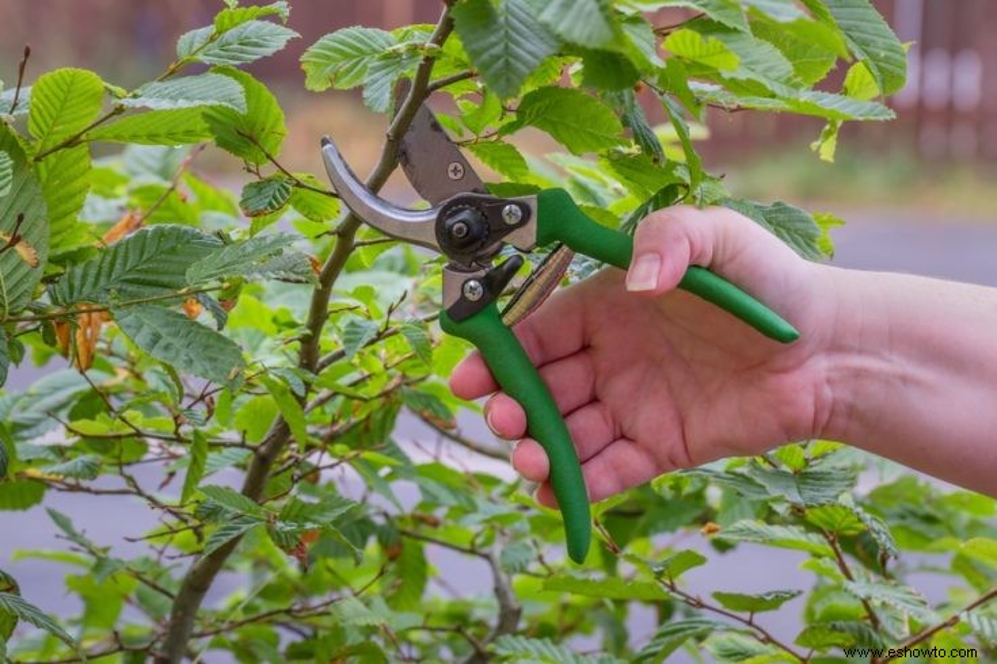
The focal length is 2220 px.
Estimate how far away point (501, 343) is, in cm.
92.2
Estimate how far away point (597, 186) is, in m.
1.09
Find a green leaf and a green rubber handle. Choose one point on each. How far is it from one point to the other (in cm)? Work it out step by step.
Green leaf: at (799, 105), depth ≈ 85.9 cm
Green rubber handle: at (621, 254), depth ≈ 88.6 cm
Difference across the image ≈ 8.8 cm
Depth difference = 88.6 − 85.9 = 2.7 cm
Straight-line distance = √(difference across the image² + depth difference²) = √(8.8² + 2.7²) = 9.2 cm
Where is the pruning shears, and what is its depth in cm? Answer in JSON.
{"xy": [484, 281], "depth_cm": 91.2}
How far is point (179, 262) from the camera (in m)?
0.90
